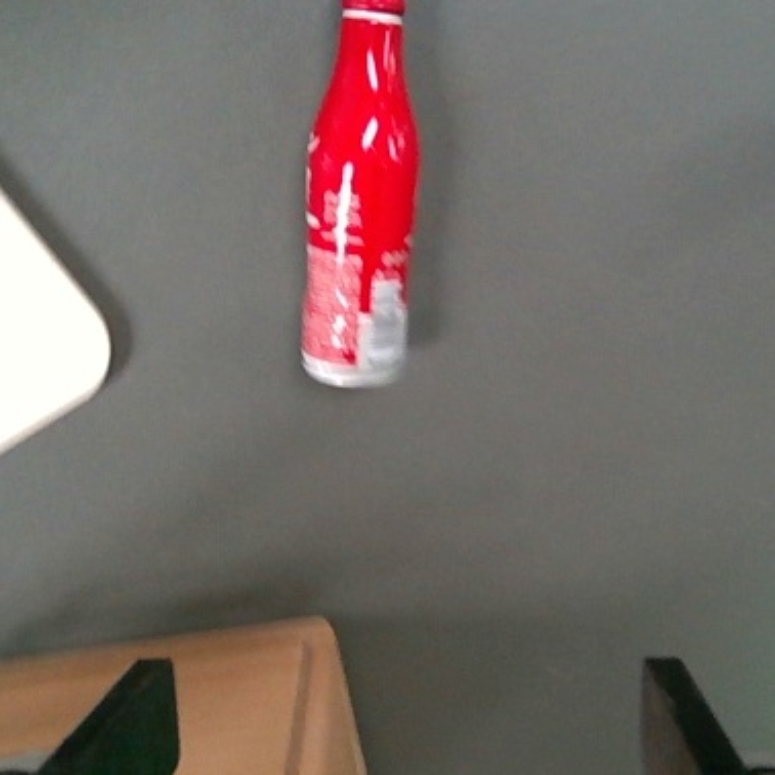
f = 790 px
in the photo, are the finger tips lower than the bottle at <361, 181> Yes.
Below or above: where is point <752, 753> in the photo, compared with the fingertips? In the photo, point <752, 753> is below the fingertips.
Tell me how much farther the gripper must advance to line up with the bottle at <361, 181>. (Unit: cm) Around 21.2 centimeters to go.
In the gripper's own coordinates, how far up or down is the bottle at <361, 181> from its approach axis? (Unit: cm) Move 12.5 centimeters up.
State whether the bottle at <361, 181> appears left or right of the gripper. From what I can see, left.
